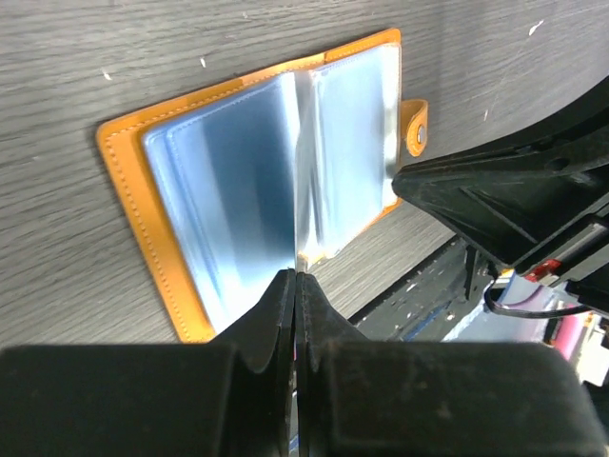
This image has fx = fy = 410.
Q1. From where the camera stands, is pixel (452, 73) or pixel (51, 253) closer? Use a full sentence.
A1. Looking at pixel (452, 73) and pixel (51, 253), what sits nearer the lens is pixel (51, 253).

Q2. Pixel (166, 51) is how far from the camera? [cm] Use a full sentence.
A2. Pixel (166, 51) lies at roughly 13.7 centimetres from the camera.

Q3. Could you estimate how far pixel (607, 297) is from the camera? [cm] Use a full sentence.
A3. The camera is separated from pixel (607, 297) by 36.2 centimetres.

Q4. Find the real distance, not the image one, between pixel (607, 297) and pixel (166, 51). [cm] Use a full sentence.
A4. The straight-line distance between pixel (607, 297) and pixel (166, 51) is 40.5 centimetres.

